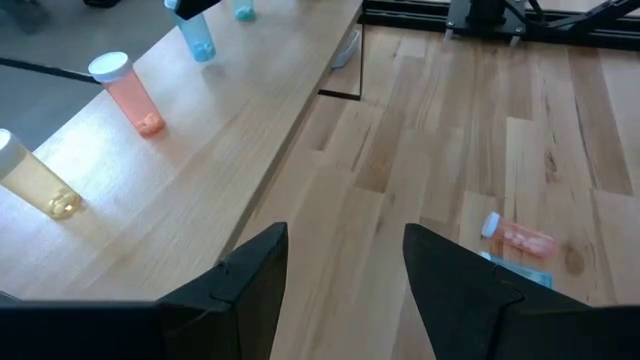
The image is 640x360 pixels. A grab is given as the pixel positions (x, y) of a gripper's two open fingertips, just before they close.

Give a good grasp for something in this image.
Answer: [[474, 217], [565, 258]]

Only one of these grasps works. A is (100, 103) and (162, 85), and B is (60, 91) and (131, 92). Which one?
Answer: A

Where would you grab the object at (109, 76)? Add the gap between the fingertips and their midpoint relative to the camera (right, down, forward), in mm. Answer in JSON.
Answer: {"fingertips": [[100, 112], [161, 82]], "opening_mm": 48, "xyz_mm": [-144, -65, 243]}

